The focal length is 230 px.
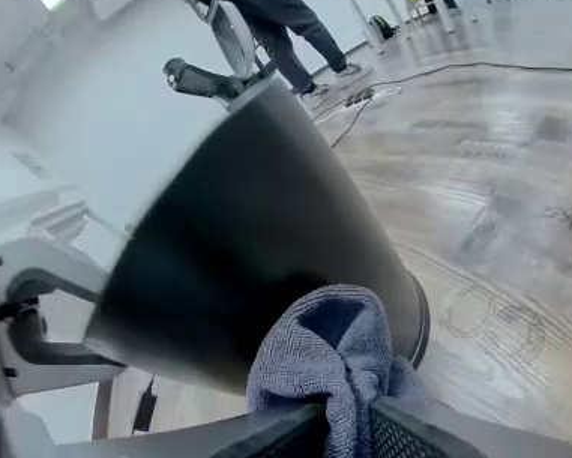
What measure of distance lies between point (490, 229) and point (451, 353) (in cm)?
17.1

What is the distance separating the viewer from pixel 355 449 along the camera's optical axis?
6.6cm

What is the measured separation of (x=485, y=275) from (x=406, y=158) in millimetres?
326

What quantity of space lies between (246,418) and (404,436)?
0.200 feet

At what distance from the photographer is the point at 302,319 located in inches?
3.90

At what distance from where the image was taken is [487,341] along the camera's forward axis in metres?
0.145

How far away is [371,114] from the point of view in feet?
2.468

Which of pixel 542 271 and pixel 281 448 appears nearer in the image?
pixel 281 448

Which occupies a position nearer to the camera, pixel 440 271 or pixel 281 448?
pixel 281 448

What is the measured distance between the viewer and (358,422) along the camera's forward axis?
0.071m

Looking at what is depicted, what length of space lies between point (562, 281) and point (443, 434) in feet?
0.791

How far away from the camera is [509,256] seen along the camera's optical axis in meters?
0.179

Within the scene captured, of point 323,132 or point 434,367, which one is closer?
point 434,367

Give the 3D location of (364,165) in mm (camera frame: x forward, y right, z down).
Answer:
(535, 180, -158)

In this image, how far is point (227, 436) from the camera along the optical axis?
0.184 ft

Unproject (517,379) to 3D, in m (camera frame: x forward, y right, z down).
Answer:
(0.103, 0.200, 0.124)

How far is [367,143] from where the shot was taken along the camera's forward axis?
61.1 centimetres

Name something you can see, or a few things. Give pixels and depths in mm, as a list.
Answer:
- bunched blue cloth (322, 349): 93 mm
